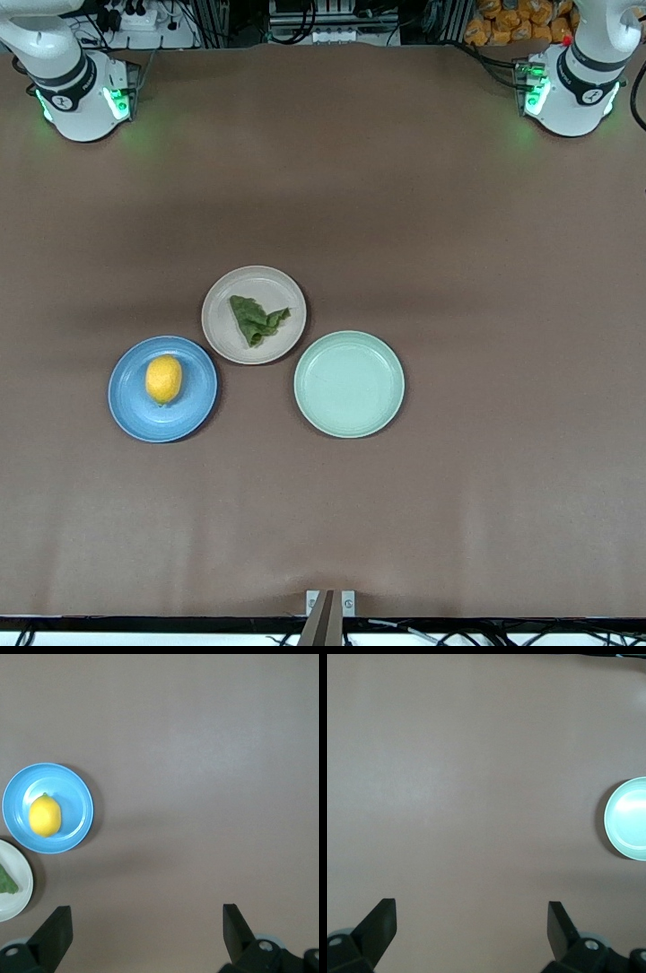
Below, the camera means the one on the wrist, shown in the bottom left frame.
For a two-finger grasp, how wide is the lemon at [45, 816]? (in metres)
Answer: 0.073m
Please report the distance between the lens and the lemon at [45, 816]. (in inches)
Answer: 20.3in
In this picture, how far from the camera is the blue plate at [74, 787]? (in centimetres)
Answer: 56.5cm
